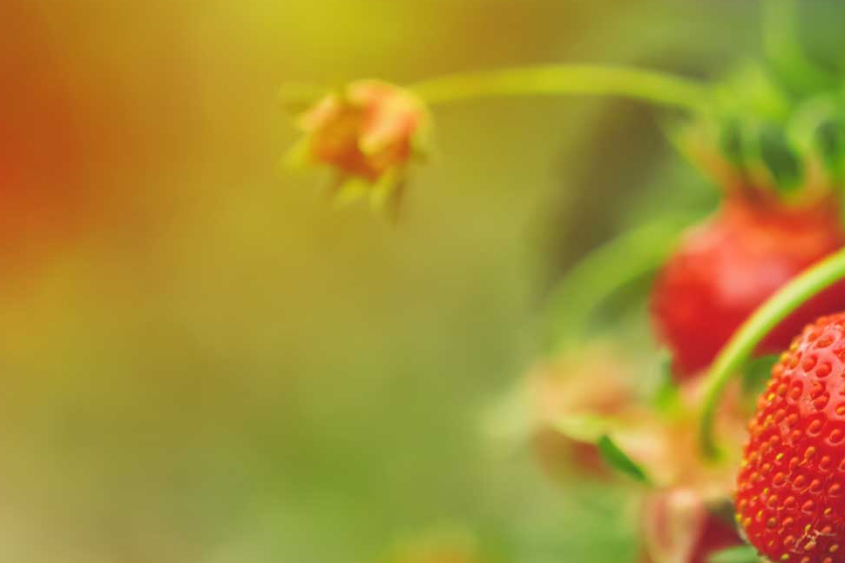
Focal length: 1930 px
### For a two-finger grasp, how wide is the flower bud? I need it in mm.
15 mm

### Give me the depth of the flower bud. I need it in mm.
211 mm

